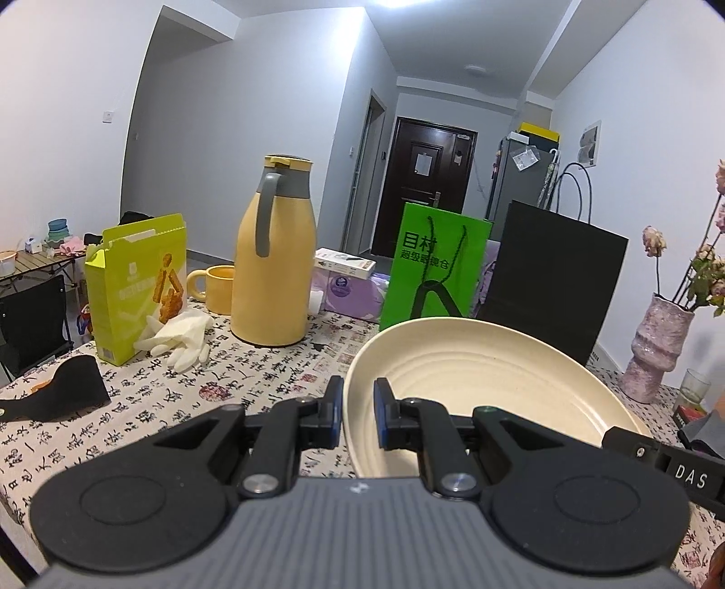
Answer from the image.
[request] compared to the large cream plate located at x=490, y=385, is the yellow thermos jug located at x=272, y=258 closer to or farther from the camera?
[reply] farther
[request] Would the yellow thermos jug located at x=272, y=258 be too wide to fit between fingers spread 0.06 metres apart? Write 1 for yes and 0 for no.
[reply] 1
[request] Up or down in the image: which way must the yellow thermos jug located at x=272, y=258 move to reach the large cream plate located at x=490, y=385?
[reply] down
